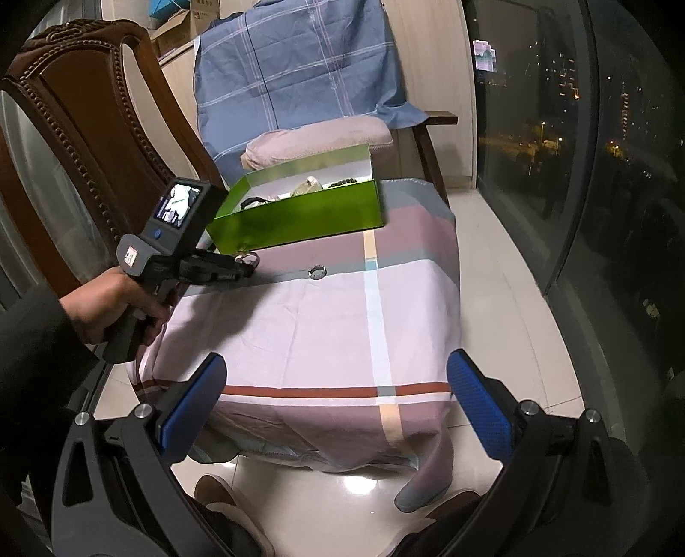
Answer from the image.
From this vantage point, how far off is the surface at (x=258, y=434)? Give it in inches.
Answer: 11.3 inches
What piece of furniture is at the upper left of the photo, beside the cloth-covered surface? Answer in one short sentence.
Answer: It is a brown chair with a carved wooden frame.
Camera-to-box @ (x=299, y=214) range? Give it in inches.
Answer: 14.1 inches
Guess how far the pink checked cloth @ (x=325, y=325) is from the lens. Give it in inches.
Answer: 10.4 inches
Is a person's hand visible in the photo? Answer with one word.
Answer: Yes
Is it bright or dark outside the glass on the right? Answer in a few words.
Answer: Dark, with scattered lights
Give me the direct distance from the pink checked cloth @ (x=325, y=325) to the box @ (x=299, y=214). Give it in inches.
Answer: 6.7 inches
